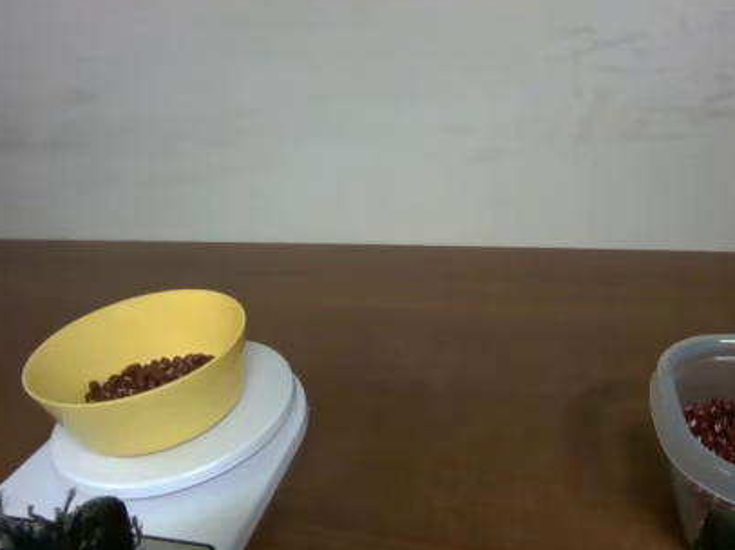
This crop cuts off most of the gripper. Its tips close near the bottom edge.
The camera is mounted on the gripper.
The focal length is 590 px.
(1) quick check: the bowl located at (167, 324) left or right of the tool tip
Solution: left
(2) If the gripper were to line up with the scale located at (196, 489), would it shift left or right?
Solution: left
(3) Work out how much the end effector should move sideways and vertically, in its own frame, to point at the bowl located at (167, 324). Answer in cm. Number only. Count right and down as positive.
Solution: (-16.6, 9.2)
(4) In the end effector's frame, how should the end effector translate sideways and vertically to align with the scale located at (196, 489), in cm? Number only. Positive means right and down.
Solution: (-11.9, 14.1)
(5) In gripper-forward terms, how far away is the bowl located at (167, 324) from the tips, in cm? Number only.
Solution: 27.3
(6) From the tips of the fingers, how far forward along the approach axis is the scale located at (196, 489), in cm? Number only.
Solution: 17.2
